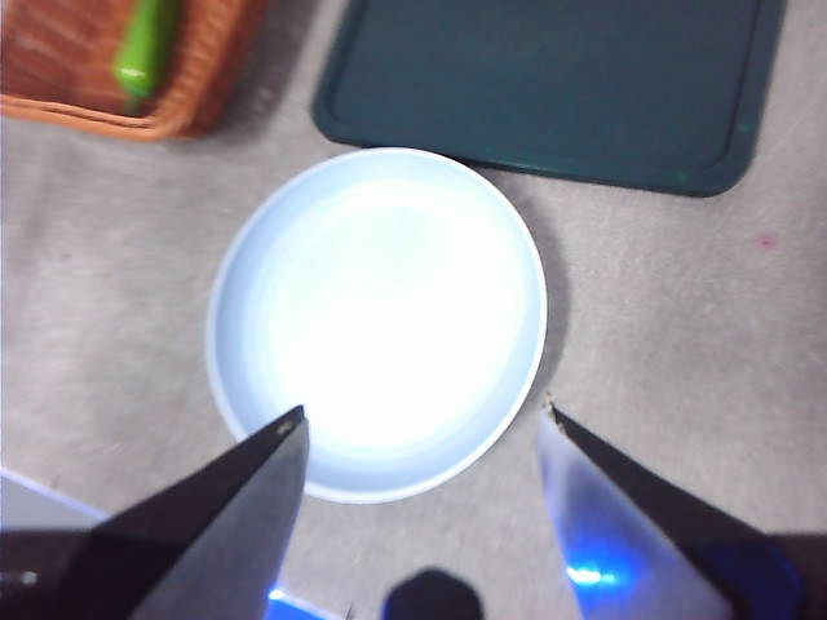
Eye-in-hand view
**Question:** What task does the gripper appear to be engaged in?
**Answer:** Possibly approaching a round dish

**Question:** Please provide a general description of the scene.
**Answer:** A round, pale blue dish rests on a mottled grey surface, with the two fingers of a gripper extending toward it from the bottom of the view. A dark green tray lies at the top, and an orange-brown woven basket holding a green object sits in the upper left corner.

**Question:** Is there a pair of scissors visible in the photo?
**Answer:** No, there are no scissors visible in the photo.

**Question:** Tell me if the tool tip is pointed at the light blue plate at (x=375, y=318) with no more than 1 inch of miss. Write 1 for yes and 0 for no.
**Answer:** 0

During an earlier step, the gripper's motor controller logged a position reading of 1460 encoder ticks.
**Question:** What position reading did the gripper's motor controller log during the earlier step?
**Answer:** 1460 encoder ticks

